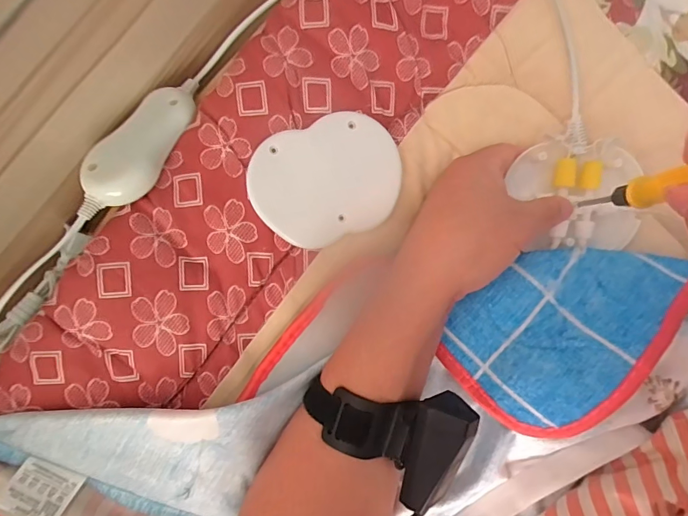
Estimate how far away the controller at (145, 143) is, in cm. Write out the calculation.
Opposite edges: (83, 193), (196, 85)
Physical size ~ 10.5 cm
Size in pixels = sqrt((196 - 83)**2 + (193 - 85)**2) = 156 px
Focal length ~ 430 px
Depth = focal length * physical size / size in pixels = 430 * 10.5 / 156 = 28.9 cm
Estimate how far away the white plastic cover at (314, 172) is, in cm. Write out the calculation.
Opposite edges: (246, 178), (402, 178)
Physical size ~ 10.8 cm
Size in pixels = 402 - 246 = 156 px
Depth = focal length * physical size / size in pixels = 430 * 10.8 / 156 = 29.8 cm
